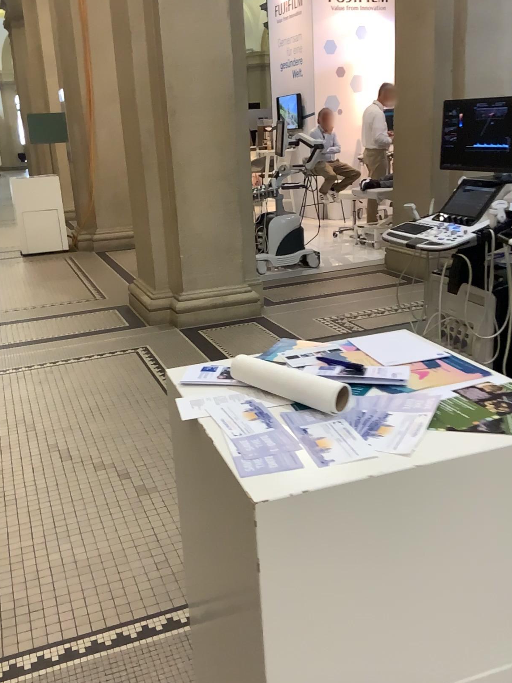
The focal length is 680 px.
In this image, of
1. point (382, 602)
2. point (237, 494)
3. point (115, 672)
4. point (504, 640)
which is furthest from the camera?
point (115, 672)

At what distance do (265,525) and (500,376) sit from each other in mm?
608

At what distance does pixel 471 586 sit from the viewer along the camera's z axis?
112 cm

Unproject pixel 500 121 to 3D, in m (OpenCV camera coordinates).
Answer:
(1.14, -1.02, 3.16)

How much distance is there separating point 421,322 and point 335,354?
252 cm

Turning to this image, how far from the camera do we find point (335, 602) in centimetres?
103

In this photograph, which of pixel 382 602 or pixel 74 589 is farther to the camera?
pixel 74 589

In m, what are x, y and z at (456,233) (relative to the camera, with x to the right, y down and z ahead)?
(0.94, -0.51, 3.19)

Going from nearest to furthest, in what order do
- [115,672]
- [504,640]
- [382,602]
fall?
1. [382,602]
2. [504,640]
3. [115,672]

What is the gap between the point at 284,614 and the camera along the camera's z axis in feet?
3.28

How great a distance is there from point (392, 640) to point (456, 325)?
259 cm

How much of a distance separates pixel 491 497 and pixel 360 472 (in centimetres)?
24

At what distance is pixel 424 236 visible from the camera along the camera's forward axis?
325 cm

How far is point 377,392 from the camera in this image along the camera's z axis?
1273mm

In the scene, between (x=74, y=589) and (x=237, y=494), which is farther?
(x=74, y=589)

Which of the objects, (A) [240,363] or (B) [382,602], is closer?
(B) [382,602]

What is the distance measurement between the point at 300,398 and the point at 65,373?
347cm

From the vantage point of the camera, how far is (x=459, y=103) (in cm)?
335

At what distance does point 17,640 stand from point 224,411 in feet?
4.46

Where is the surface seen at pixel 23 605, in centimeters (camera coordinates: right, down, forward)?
(-77, 88, 227)

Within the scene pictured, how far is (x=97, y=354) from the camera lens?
4760 mm

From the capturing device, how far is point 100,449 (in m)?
3.36

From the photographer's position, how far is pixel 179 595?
2268 mm
